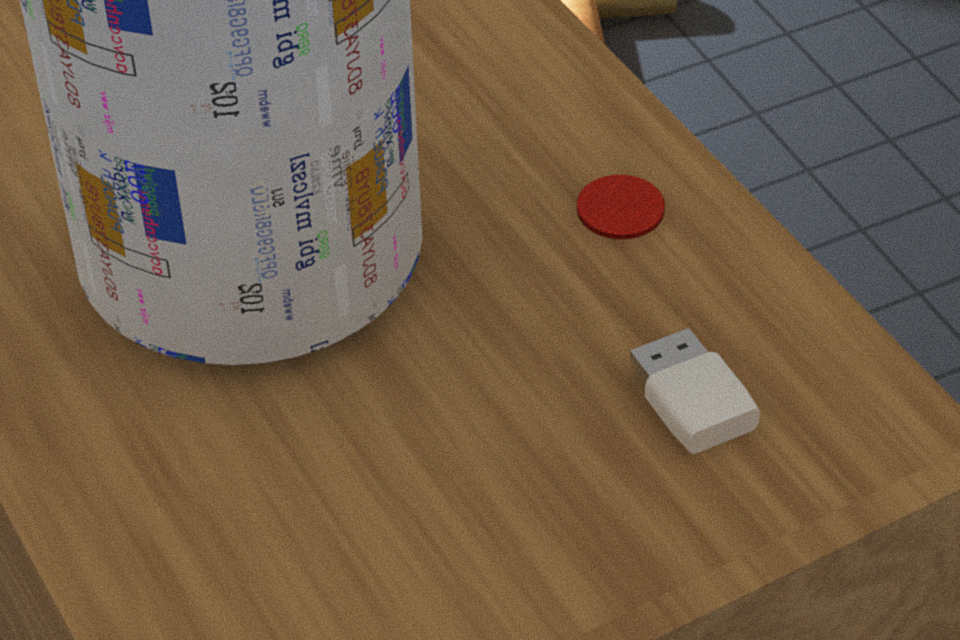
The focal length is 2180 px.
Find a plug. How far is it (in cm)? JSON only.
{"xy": [694, 391], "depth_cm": 44.0}
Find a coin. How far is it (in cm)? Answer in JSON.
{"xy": [620, 207], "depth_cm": 48.6}
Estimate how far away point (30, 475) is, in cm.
43.7
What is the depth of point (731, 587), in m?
0.414
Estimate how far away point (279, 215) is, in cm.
42.2
